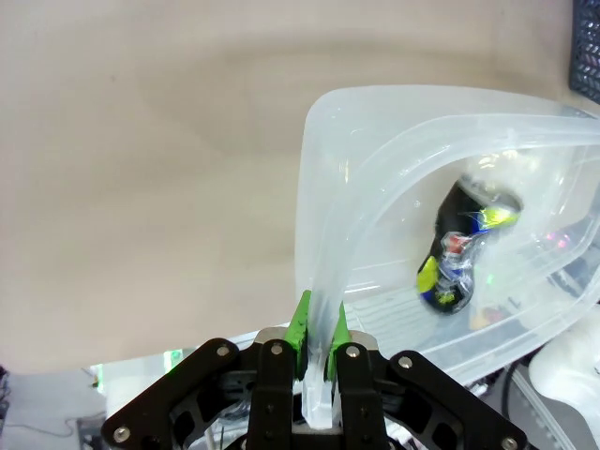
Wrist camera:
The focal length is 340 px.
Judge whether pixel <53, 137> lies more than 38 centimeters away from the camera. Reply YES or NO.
NO
